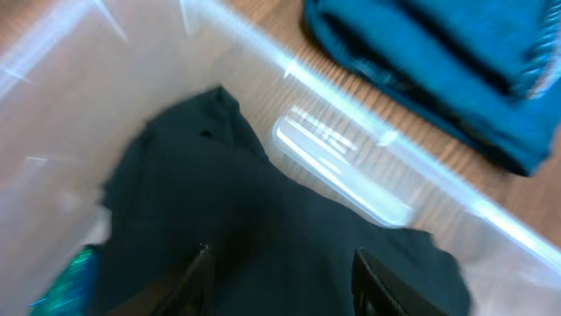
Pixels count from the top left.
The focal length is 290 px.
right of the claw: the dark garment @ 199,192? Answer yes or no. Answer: No
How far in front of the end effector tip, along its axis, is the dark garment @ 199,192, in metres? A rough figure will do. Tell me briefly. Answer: 0.04 meters from the fingertips.
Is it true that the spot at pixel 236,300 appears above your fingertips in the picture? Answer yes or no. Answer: No.
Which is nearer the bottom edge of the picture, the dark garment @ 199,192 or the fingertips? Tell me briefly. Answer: The fingertips are closer to the bottom edge than the dark garment @ 199,192.
